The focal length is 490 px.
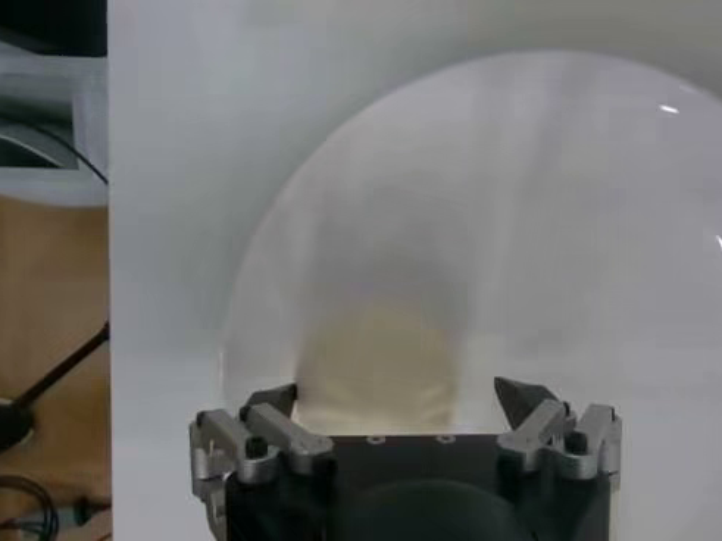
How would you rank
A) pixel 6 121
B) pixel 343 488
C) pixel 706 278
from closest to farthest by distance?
pixel 343 488
pixel 706 278
pixel 6 121

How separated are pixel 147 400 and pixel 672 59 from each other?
1.066 feet

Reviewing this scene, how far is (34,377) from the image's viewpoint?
100.1cm

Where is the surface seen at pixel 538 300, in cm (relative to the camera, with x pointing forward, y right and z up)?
(24.6, 9.1, -1.5)

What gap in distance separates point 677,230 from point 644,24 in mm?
106

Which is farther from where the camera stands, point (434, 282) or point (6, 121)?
point (6, 121)

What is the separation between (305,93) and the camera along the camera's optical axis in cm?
24.6

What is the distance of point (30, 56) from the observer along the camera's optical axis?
724 mm

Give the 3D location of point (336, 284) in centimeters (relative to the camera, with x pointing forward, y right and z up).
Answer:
(24.1, -1.2, -0.7)

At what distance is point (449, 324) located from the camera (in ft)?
0.810

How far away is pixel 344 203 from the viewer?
9.18 inches

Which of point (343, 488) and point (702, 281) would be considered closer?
point (343, 488)

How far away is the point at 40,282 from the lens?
98.6 cm

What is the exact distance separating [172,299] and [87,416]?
37.04 inches

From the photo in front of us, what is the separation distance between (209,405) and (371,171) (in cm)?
14.8

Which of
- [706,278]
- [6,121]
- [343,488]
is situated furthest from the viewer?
[6,121]

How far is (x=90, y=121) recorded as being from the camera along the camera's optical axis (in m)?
0.755

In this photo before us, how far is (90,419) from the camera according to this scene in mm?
1015

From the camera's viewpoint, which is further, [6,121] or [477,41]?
[6,121]

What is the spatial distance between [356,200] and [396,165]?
0.025m

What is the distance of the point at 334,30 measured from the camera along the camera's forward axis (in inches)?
9.60

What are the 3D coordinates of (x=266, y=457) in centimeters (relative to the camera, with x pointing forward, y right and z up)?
(14.9, -2.9, -5.8)

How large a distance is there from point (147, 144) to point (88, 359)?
910 mm
